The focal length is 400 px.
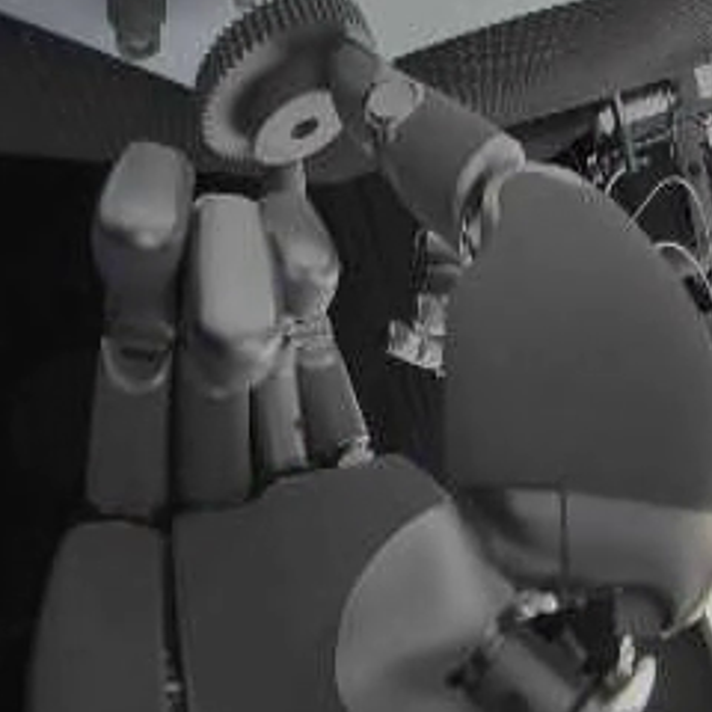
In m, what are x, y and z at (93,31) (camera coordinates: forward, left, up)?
(0.118, 0.109, 0.097)

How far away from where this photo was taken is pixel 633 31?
240 mm

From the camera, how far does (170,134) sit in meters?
0.26

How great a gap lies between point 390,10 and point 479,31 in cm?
8.3

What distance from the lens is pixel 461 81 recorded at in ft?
1.01

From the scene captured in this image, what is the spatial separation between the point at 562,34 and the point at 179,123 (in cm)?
29.3

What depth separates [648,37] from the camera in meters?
0.25

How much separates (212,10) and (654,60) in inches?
18.42

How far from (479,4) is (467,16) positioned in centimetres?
1.2

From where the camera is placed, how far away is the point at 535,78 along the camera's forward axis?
1.093ft

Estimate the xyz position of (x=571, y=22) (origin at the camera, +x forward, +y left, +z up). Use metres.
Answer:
(0.215, -0.155, 0.182)

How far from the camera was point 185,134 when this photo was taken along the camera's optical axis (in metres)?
0.27

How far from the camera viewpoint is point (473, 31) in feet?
0.68

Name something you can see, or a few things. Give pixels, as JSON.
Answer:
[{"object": "small toothed gear", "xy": [283, 87]}]

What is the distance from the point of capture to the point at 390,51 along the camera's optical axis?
0.701 feet
